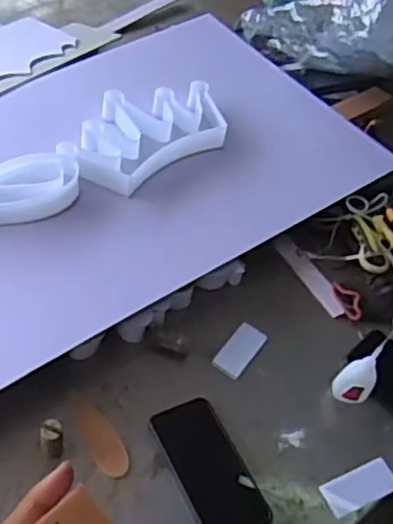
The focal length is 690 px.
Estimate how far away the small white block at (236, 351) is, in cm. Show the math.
Opposite edges: (256, 328), (222, 372)
Actual size ≈ 7.3 cm
Size in the image = √((256 − 222)² + (372 − 328)²) = 56 px
Distance = focal length × actual size ÷ size in the image = 690 × 7.3 ÷ 56 = 89.9 cm
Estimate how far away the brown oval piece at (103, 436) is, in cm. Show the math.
Opposite edges: (75, 392), (122, 477)
Actual size ≈ 11.5 cm
Size in the image = √((122 − 75)² + (477 − 392)²) = 97 px
Distance = focal length × actual size ÷ size in the image = 690 × 11.5 ÷ 97 = 81.8 cm
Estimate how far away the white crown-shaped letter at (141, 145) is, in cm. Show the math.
Opposite edges: (66, 155), (205, 81)
Actual size ≈ 23.9 cm
Size in the image = √((205 − 66)² + (155 − 81)²) = 157 px
Distance = focal length × actual size ÷ size in the image = 690 × 23.9 ÷ 157 = 105.0 cm
